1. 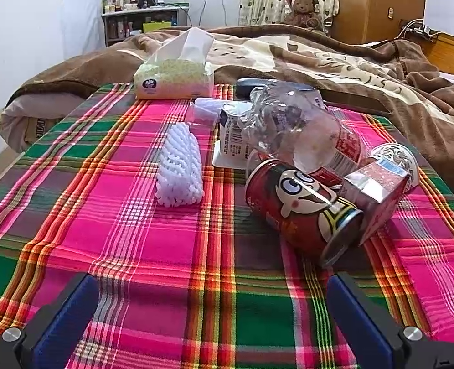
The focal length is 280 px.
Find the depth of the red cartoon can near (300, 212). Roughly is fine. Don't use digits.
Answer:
eighteen centimetres
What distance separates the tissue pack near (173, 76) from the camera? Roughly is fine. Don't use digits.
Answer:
forty-four centimetres
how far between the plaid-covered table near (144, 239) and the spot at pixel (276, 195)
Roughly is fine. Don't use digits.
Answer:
eleven centimetres
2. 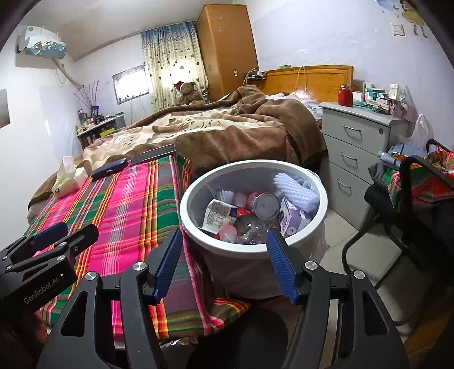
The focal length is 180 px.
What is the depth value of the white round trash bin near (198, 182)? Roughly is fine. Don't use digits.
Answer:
thirty-three centimetres
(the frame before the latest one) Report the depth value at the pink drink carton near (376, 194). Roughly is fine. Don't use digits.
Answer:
nineteen centimetres
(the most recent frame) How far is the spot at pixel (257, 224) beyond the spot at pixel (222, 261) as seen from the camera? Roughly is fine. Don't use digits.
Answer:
seven centimetres
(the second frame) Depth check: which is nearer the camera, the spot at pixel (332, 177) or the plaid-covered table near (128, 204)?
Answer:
the plaid-covered table near (128, 204)
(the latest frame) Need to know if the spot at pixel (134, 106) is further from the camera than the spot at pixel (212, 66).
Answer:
yes
